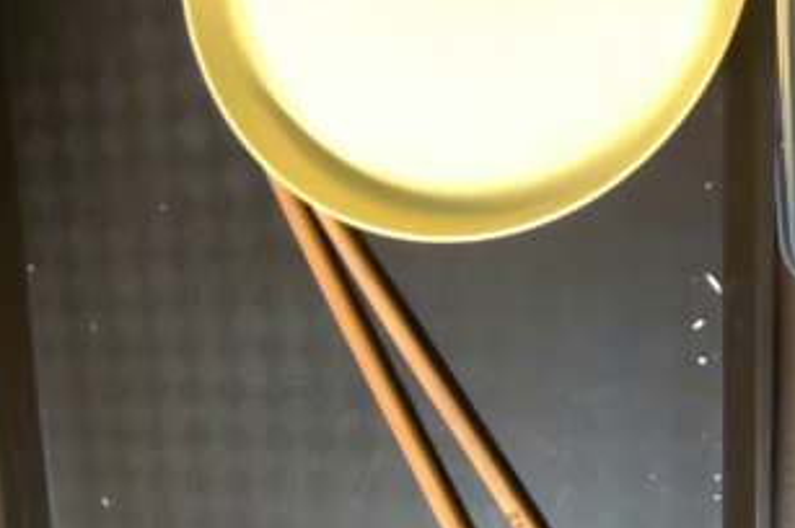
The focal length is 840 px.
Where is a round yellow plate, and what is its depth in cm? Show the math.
Location: (459, 24)
Opposite edges: (198, 55), (721, 55)
Apparent size = 721 - 198 = 523 px
Physical size ≈ 17.2 cm
Depth = focal length * physical size / apparent size = 840 * 17.2 / 523 = 27.6 cm
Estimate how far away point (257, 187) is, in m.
0.306
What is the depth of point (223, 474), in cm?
32.4
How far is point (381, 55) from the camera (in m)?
0.285
